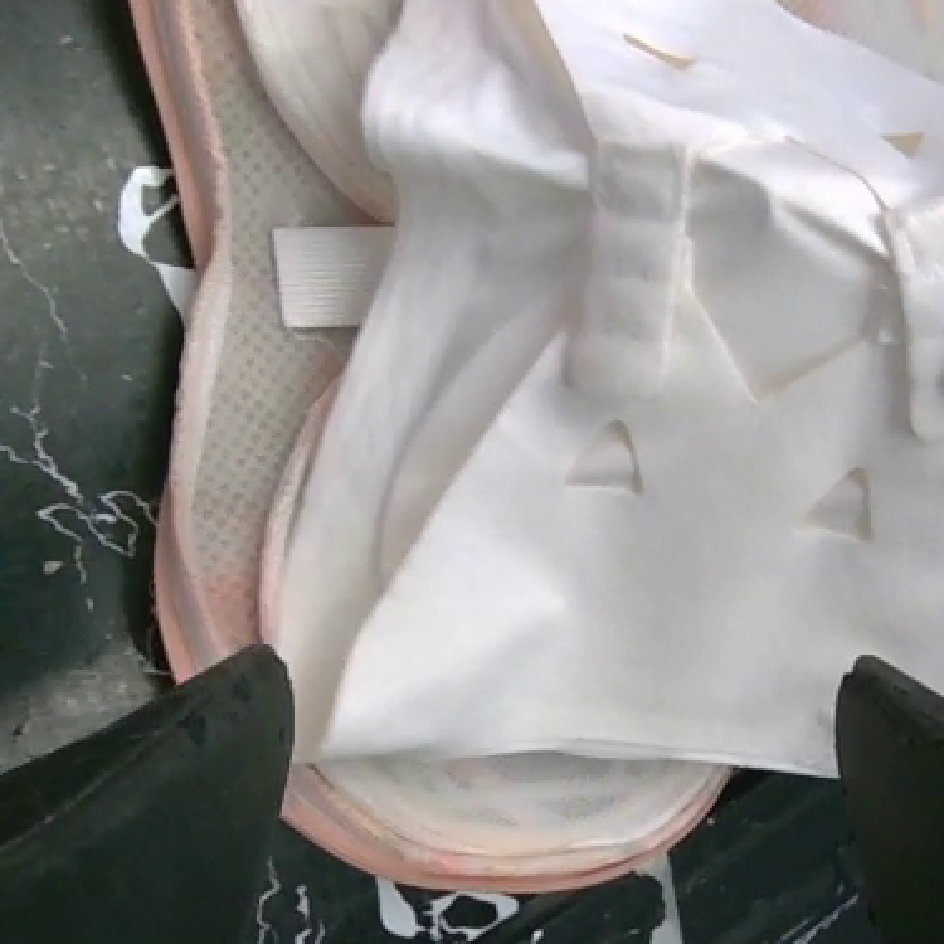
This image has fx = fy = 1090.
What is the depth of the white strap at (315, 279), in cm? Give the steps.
Real size ~ 2.2 cm
Endpoints: (278, 279), (381, 279)
Size in the image = 381 - 278 = 103 px
Depth = focal length * real size / size in the image = 1090 * 2.2 / 103 = 23.3 cm
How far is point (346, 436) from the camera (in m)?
0.23
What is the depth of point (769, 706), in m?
0.26
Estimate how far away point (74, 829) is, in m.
0.09
